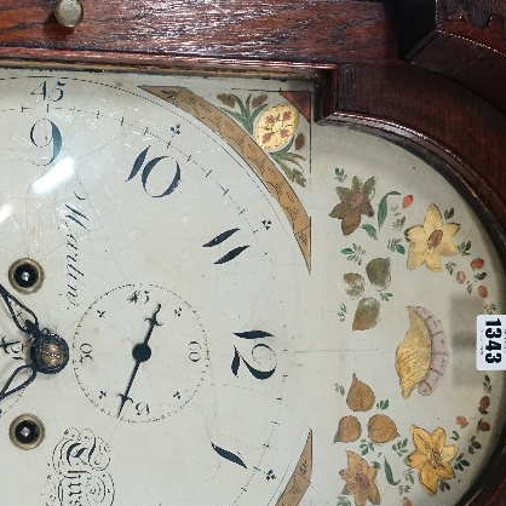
Query: Find the distance between the clock dial located at column 115, row 349 and the camera. Round it. Answer in a sentence.
Result: It's about 73 cm away.
Query: how far away is the subsidiary seconds dial located at column 139, row 352 from the camera in this shot
Round it. Tell me briefly.
Result: 73 cm or so.
Query: Grasp planning: width of the subsidiary seconds dial located at column 139, row 352? Round it. Answer in a sentence.
Result: My estimate is 8 cm.
